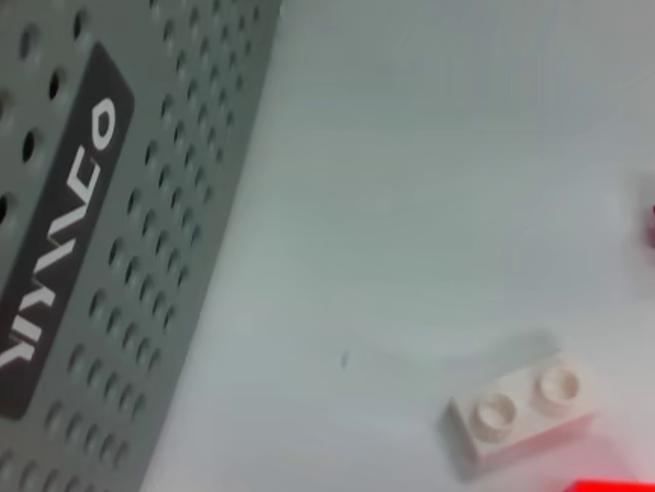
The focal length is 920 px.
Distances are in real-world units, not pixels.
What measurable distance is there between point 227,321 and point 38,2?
133 millimetres

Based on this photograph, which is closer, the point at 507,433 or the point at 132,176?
the point at 132,176

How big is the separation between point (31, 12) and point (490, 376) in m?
0.15

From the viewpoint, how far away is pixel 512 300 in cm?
23.9

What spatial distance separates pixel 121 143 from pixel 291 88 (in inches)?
4.51

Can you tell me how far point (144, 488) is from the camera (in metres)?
0.23

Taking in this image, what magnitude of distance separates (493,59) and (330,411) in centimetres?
11.0

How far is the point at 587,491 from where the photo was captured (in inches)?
8.22

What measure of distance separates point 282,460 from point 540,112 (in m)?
0.12

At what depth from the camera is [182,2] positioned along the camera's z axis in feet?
0.58

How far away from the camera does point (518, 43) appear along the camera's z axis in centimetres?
26.6

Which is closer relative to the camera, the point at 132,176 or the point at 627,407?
the point at 132,176

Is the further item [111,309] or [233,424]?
[233,424]

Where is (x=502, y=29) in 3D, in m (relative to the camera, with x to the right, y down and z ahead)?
(0.050, -0.062, 0.268)

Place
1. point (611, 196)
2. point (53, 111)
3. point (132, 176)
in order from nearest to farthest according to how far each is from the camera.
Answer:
point (53, 111) < point (132, 176) < point (611, 196)

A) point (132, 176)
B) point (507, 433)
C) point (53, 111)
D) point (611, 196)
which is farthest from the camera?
point (611, 196)

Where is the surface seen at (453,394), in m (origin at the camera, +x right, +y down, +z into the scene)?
(0.031, 0.037, 0.231)

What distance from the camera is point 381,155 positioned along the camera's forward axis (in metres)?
0.26

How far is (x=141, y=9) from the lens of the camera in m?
0.15

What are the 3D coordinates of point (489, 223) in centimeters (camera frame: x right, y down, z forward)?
(4.3, -0.6, 24.7)

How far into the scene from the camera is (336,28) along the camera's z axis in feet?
0.89

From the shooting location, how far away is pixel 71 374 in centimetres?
15.7

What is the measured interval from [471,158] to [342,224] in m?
0.04
